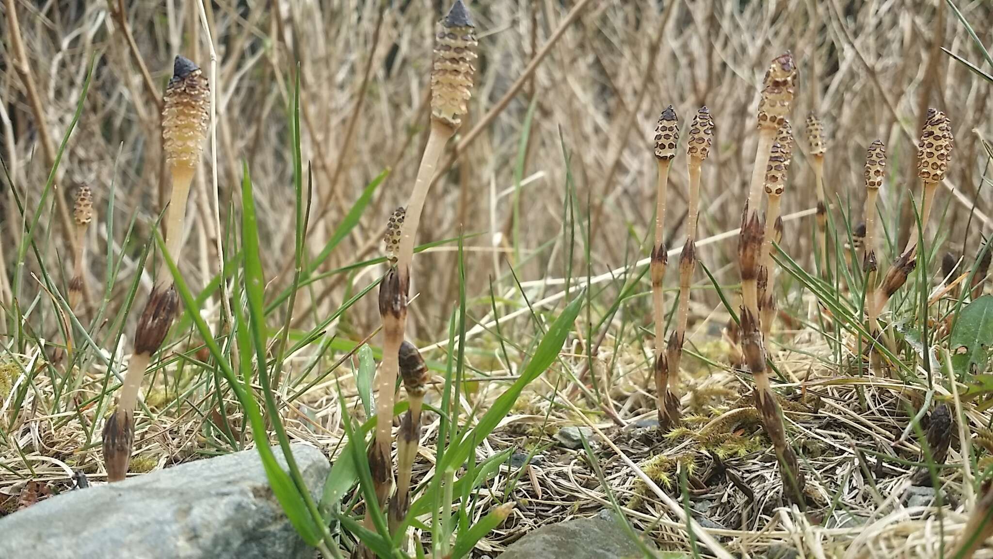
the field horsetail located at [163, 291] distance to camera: 27.3 centimetres
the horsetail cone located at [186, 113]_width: 1.2 centimetres
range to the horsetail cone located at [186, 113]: 26.3 centimetres
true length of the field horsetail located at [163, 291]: 11.3 centimetres
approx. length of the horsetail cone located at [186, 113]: 2.8 centimetres
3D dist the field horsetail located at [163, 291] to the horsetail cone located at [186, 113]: 4.8 centimetres
